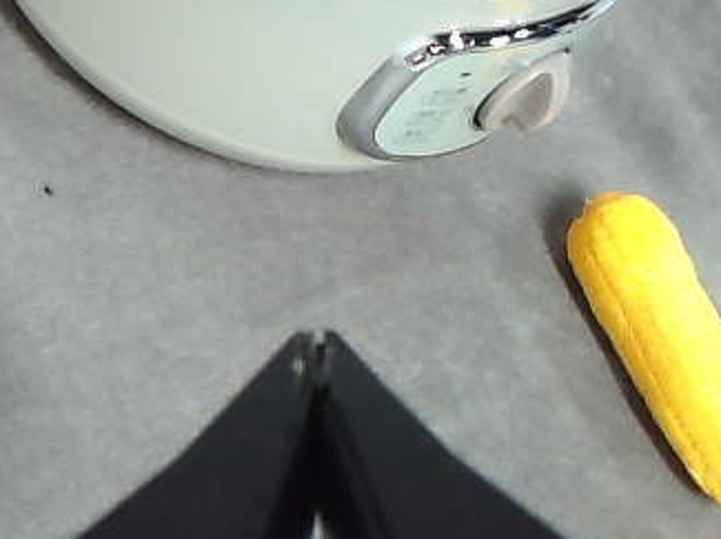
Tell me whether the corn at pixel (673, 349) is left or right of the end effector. right
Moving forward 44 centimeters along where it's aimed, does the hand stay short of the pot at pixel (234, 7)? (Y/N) N
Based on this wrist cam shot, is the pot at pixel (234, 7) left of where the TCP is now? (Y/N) Y
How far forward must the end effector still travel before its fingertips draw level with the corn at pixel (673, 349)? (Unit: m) approximately 0.233 meters
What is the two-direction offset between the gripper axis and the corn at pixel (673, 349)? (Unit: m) right by 0.142 meters and down by 0.137 meters
